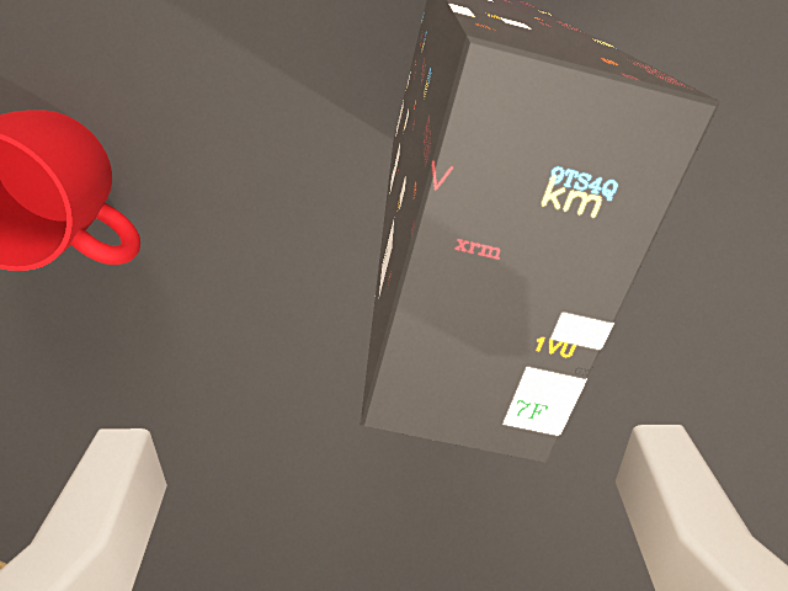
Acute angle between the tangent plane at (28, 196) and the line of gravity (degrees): 90
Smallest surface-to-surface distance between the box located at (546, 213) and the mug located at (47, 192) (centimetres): 15
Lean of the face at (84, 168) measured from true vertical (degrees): 3
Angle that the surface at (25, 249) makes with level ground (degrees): 88
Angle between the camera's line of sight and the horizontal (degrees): 61
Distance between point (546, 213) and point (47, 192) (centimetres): 33
